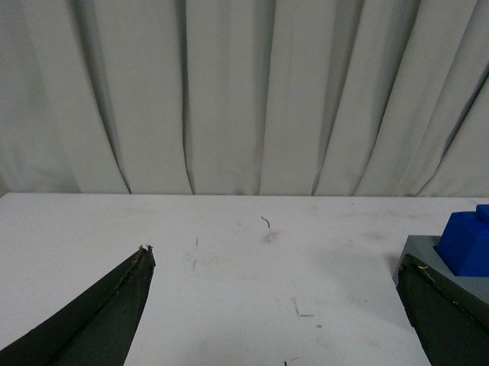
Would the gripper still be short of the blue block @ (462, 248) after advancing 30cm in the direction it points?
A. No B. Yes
A
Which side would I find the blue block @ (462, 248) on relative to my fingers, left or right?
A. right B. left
A
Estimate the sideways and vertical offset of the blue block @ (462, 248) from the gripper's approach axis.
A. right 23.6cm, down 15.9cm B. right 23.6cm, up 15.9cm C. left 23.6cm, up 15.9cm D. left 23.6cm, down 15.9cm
A
